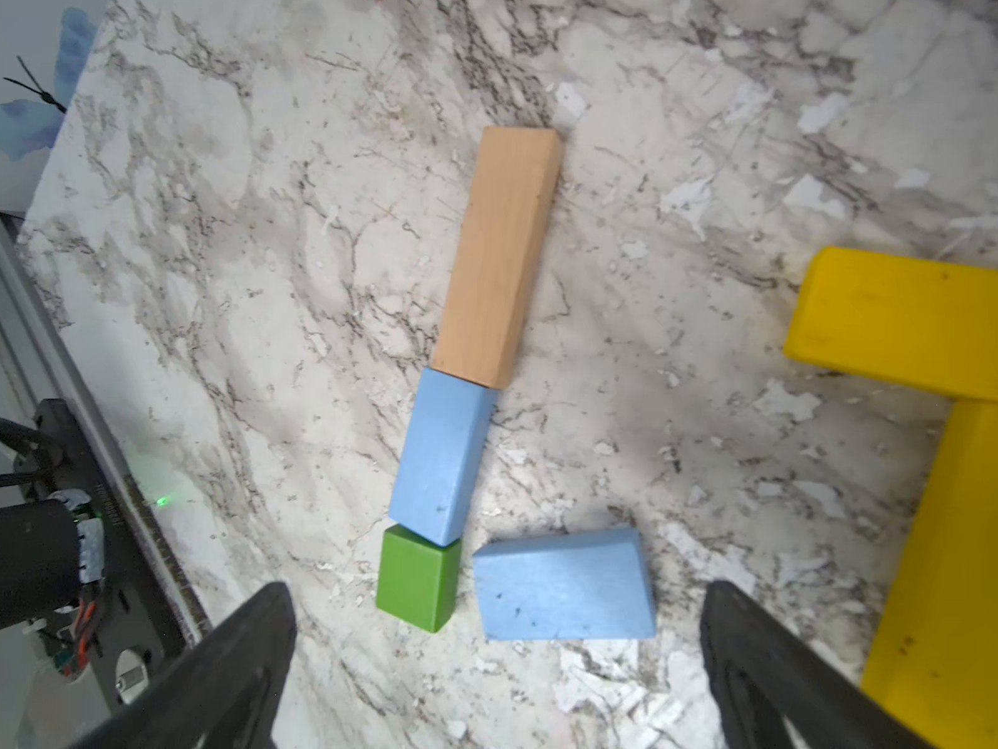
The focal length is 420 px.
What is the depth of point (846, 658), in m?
0.125
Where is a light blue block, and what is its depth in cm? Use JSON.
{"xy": [560, 585], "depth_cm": 14.5}
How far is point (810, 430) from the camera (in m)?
0.130
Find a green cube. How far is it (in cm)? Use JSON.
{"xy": [418, 567], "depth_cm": 16.7}
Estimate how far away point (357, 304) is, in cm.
20.3
